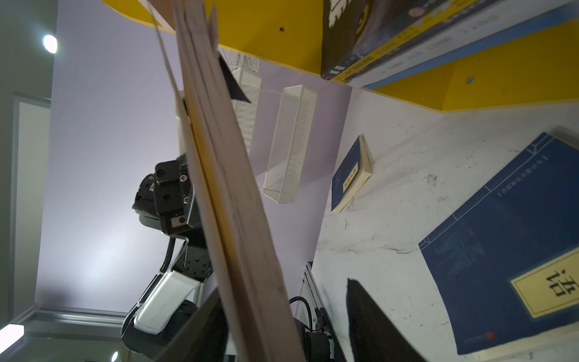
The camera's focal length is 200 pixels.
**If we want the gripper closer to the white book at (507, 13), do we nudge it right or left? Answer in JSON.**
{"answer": "right"}

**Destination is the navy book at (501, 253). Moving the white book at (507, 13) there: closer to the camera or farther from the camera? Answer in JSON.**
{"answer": "farther"}

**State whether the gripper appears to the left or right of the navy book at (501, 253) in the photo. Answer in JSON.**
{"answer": "left"}

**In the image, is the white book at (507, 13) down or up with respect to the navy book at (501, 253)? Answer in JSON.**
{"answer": "up"}

